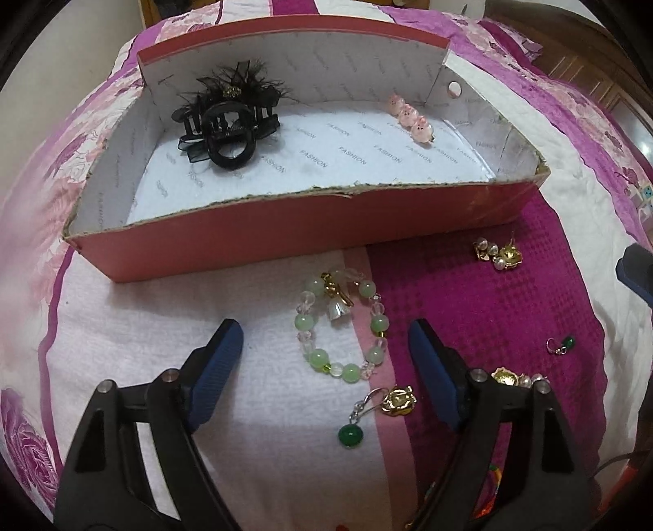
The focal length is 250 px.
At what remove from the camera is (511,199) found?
0.108 m

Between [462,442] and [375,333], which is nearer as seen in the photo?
[462,442]

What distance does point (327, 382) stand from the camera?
92mm

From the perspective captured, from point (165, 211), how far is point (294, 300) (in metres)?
0.098

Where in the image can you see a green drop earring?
[355,425]

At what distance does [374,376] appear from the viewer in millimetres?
93

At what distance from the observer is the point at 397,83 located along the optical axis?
190 millimetres

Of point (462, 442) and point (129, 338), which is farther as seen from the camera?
point (129, 338)

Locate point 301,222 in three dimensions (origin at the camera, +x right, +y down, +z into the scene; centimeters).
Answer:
(-0.8, -1.4, 9.3)

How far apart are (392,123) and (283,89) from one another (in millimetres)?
100

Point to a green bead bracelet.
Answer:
(343, 327)

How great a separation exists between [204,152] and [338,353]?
5.87 inches

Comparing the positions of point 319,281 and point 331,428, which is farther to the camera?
point 319,281

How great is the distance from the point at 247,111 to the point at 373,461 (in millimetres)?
192

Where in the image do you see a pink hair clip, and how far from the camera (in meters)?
(412, 119), 0.172 meters

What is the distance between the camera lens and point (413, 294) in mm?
112

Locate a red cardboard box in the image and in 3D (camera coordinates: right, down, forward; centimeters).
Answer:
[286, 229], at (-1.4, -1.2, 9.5)

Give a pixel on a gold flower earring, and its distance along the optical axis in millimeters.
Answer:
(398, 402), 87 millimeters

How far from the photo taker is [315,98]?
0.197 metres

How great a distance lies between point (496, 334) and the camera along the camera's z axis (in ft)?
0.331

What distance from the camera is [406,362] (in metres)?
0.096

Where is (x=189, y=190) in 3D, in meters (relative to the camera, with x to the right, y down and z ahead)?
(-0.084, -0.044, 0.138)
